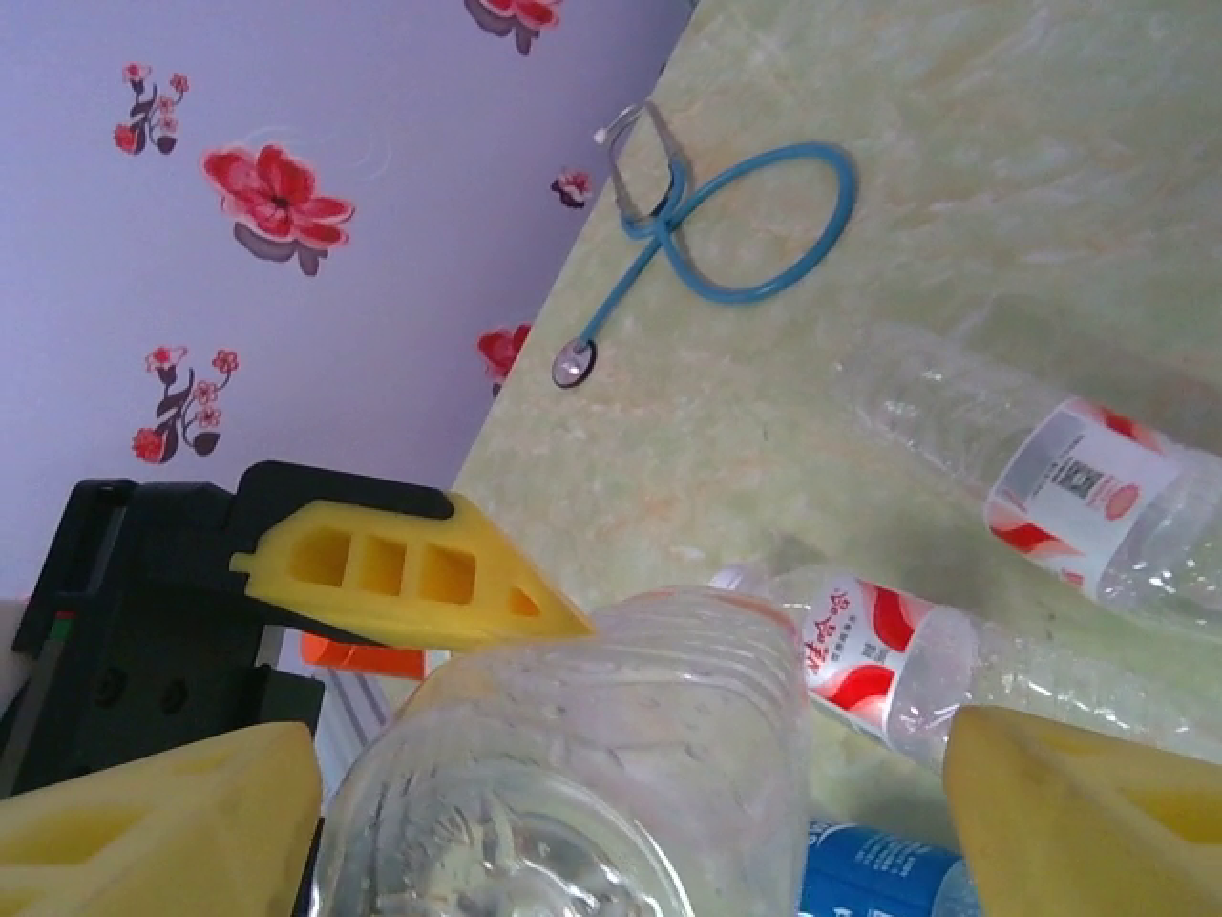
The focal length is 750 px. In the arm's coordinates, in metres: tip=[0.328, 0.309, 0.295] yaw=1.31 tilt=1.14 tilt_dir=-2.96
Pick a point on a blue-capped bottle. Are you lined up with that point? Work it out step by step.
Blue-capped bottle: pixel (863, 870)
Spot straight below the gripper: (1165, 831)
Error right in the image ≈ -0.089 m
Error up in the image ≈ -0.010 m
Image right, in the arm's axes = (cos(yaw), sin(yaw)) = (cos(1.31), sin(1.31)) = (0.258, 0.966)
Image up, in the arm's axes = (-sin(yaw), cos(yaw)) = (-0.966, 0.258)
Move = error right * image right + error up * image up = -0.089 * (0.258, 0.966) + (-0.010) * (-0.966, 0.258) = (-0.013, -0.089) m
Goal = tip + move = (0.328, 0.309) + (-0.013, -0.089) = (0.315, 0.220) m
Length of the move = sqrt((-0.013)^2 + (-0.089)^2) = 0.090 m
Lined up (within 0.02 m)? 0.090 >= 0.02, so no
